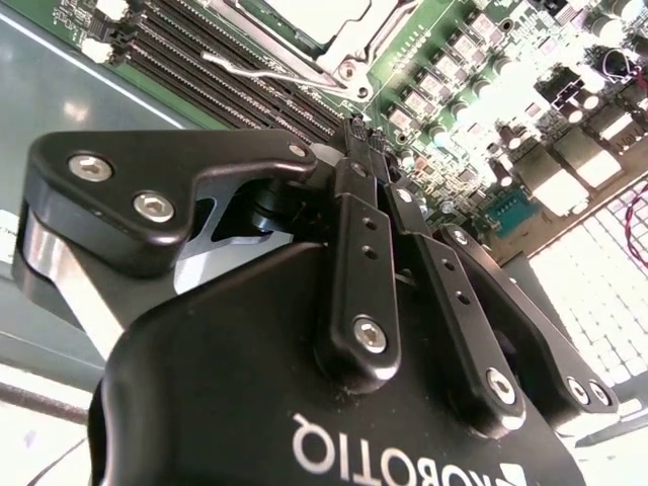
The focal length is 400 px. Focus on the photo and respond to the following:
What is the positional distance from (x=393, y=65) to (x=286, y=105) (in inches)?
2.11

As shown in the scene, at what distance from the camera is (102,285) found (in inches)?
2.86

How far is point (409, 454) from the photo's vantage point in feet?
0.210

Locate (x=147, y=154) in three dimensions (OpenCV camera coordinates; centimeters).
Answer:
(-3.9, -1.9, 8.8)

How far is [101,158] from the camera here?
0.265 feet

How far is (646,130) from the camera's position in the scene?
18.4 centimetres

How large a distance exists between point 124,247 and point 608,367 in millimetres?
173

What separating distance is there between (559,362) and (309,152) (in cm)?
8.9

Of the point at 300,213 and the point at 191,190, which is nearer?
the point at 191,190

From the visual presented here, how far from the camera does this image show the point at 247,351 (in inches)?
2.58

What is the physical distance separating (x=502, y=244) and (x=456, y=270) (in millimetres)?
138

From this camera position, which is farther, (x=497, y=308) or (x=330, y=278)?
(x=497, y=308)

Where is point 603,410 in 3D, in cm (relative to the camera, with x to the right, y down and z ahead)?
(6.4, 3.9, 9.0)

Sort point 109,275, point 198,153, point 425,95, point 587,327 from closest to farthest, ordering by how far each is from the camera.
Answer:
point 109,275 < point 198,153 < point 587,327 < point 425,95

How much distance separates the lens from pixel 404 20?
16.7cm

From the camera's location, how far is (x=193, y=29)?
17.4 centimetres

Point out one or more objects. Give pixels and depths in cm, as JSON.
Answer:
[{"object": "locking lever", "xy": [271, 74], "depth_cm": 18.4}, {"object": "cpu cover", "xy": [349, 46], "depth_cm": 17.2}, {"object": "motherboard", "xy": [506, 112], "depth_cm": 19.6}]

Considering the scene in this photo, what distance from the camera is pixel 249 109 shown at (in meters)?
0.197
